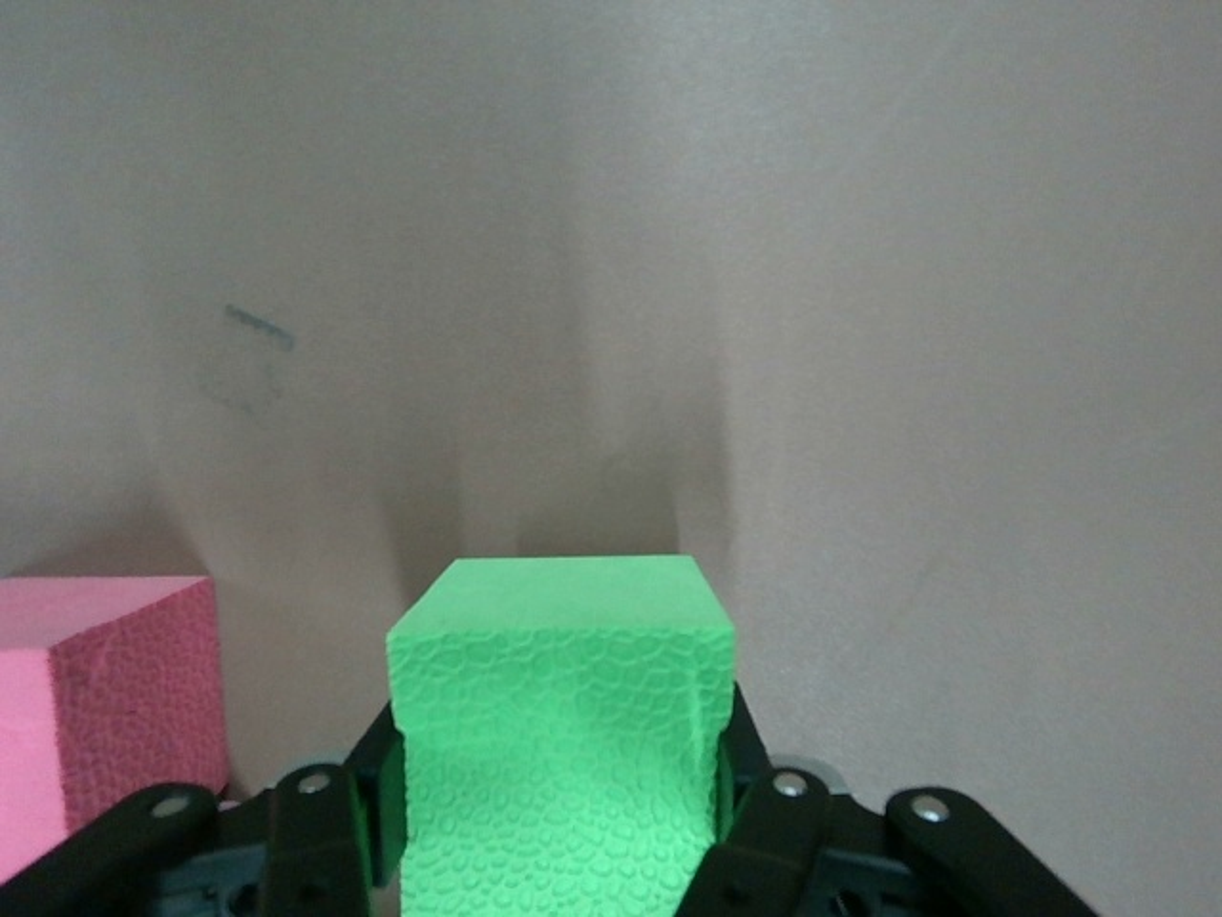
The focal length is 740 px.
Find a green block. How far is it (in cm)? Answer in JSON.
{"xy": [562, 686], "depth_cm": 13.0}
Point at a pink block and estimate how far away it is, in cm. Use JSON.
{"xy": [111, 711], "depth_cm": 15.9}
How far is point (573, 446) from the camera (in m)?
0.195
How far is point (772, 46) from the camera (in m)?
0.185
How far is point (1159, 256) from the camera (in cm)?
19.0
